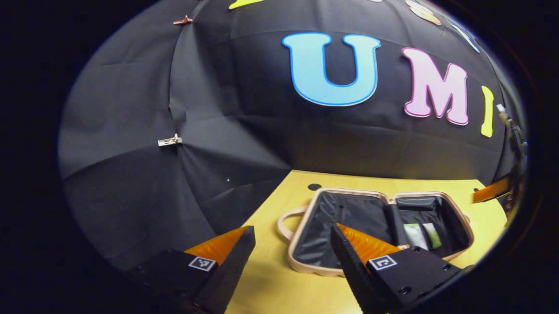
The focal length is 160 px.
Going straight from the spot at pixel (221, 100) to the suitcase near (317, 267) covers 27.7in.
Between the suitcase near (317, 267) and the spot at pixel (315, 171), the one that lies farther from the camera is the spot at pixel (315, 171).
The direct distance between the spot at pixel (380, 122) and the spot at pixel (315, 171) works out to 15.3in.
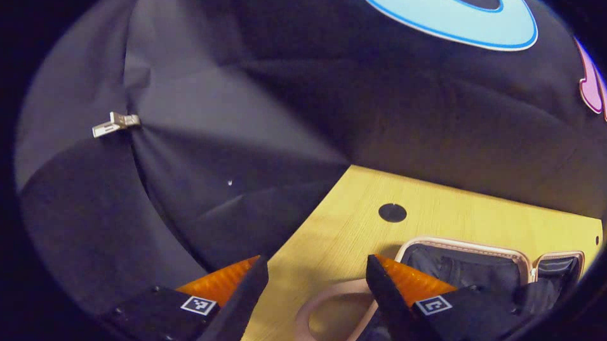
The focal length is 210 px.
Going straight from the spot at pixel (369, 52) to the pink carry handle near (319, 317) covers 16.0in.
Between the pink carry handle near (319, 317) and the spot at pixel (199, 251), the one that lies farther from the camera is the spot at pixel (199, 251).
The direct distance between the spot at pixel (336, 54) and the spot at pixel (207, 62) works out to 10.7in.
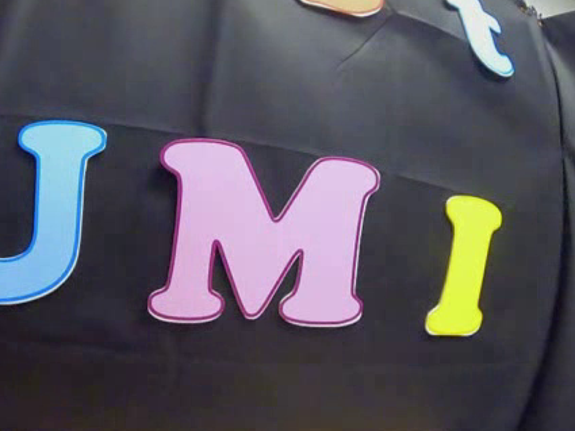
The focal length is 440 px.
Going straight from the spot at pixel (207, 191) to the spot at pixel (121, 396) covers 16.0in.
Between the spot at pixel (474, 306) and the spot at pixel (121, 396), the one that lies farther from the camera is the spot at pixel (474, 306).
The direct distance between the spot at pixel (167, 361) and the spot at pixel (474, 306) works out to 24.5in.
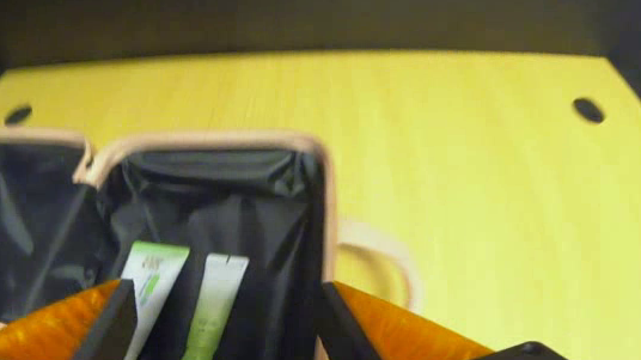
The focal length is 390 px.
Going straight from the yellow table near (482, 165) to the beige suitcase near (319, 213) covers 8.6in.
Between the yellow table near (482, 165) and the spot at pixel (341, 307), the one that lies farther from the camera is the yellow table near (482, 165).
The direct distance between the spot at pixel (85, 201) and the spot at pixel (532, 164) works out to 18.8in.
